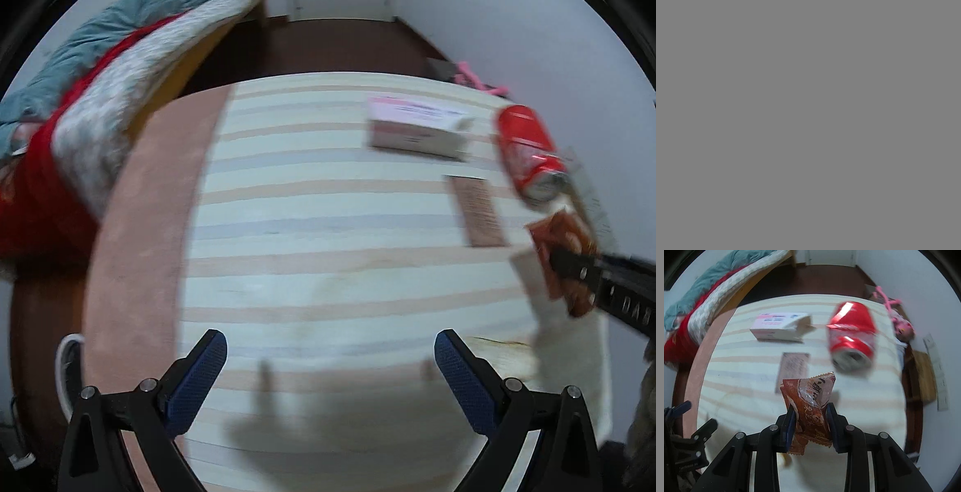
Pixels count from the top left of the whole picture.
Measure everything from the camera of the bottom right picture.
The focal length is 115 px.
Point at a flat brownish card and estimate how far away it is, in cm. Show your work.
Location: (794, 367)
Edges: (778, 371), (807, 375)
Span in the image = √((807 - 778)² + (375 - 371)²) = 29 px
True span ≈ 5.0 cm
Distance from the camera = focal length × true span / span in the image = 115 × 5.0 / 29 = 19.8 cm
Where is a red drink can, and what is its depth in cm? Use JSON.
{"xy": [851, 337], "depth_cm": 13.8}
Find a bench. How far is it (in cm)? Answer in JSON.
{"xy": [747, 370], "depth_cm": 19.7}
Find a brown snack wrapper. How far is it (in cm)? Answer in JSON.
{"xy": [810, 408], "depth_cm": 9.4}
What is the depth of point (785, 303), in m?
0.257
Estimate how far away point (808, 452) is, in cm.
14.3
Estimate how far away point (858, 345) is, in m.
0.131
